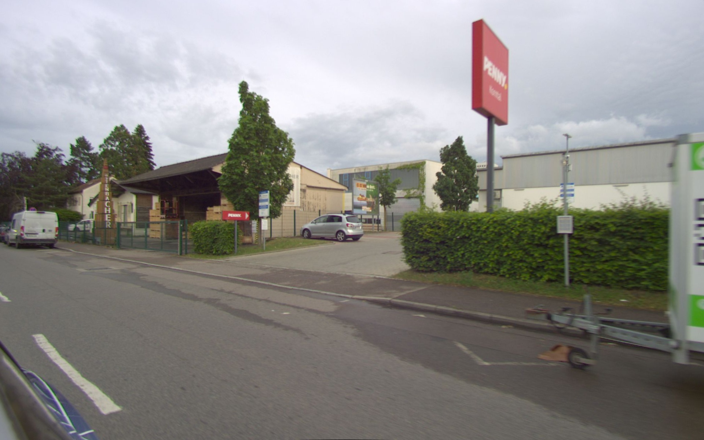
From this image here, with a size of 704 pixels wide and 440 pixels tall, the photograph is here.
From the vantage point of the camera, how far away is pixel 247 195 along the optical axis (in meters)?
20.0

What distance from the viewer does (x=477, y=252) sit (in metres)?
9.08

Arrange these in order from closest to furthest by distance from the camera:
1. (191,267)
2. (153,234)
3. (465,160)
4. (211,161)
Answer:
(191,267)
(211,161)
(153,234)
(465,160)

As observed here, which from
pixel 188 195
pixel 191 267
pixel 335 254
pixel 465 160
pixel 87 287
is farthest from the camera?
pixel 465 160

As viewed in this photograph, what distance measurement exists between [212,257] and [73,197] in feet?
214

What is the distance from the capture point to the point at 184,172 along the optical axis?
95.0ft

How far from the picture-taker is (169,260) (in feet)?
58.7

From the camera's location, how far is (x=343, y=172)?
194ft

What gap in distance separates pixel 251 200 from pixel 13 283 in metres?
9.50

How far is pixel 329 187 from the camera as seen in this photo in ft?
110

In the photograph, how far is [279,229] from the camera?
2925cm

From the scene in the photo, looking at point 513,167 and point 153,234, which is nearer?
point 153,234

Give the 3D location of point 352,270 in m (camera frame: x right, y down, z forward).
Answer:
(0.20, 1.65, 11.95)

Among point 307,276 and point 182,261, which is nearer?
point 307,276

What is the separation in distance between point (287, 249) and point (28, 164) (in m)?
72.1

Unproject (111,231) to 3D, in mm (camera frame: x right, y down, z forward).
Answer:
(-18496, 968, 28759)

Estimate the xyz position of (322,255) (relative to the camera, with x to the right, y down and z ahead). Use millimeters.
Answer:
(-1092, 1604, 16488)

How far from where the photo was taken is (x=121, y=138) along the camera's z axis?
79023 millimetres

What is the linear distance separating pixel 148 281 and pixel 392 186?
23.1 meters

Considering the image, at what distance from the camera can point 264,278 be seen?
448 inches

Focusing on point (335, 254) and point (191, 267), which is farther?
point (335, 254)

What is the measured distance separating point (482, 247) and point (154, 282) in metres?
9.13

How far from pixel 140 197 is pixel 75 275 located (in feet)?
109
